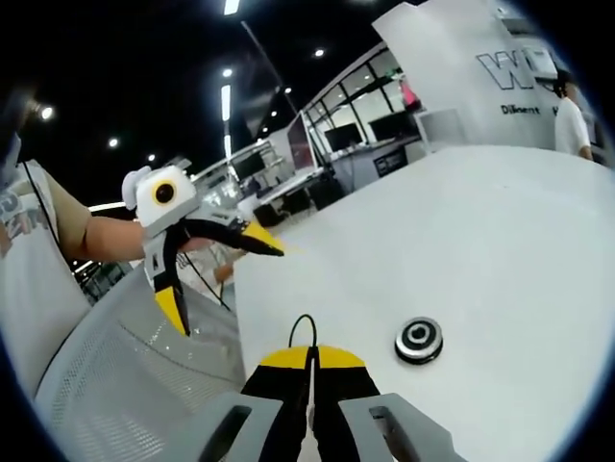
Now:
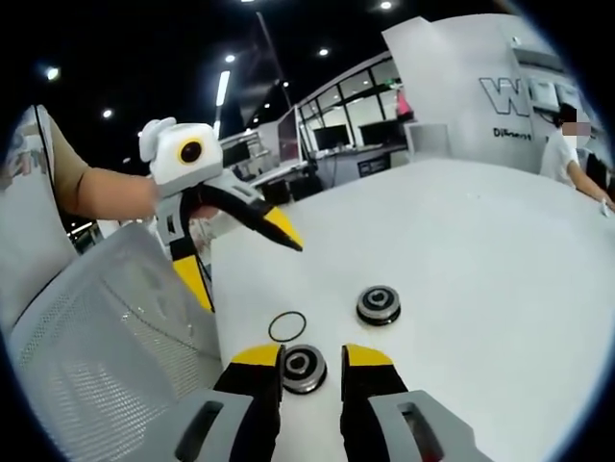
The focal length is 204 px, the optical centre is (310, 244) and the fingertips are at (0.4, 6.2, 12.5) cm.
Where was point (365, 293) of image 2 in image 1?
[404, 328]
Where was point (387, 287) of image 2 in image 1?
[428, 318]
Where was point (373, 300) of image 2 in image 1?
[413, 338]
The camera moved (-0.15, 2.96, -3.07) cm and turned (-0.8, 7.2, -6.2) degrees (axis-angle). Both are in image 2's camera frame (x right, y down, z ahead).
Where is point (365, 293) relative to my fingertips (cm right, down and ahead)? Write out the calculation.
Match in image 1: (404, 328)
Lens distortion: too large to triangulate
Depth by eye ≈ 19.7 cm
Right of the camera ≈ 5.6 cm
Down from the camera ≈ 4.9 cm
Offset = (right, down, depth) - fingertips = (5.6, 4.9, 19.7) - (0.4, 6.2, 12.5) = (5.2, -1.3, 7.2) cm
Between the fingers? no
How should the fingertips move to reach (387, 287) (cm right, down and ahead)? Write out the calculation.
Match in image 1: (428, 318)
Lens distortion: too large to triangulate
Depth by eye ≈ 19.4 cm
Right of the camera ≈ 7.9 cm
Down from the camera ≈ 4.3 cm
Offset = (right, down, depth) - fingertips = (7.9, 4.3, 19.4) - (0.4, 6.2, 12.5) = (7.5, -1.9, 6.9) cm
Between the fingers? no
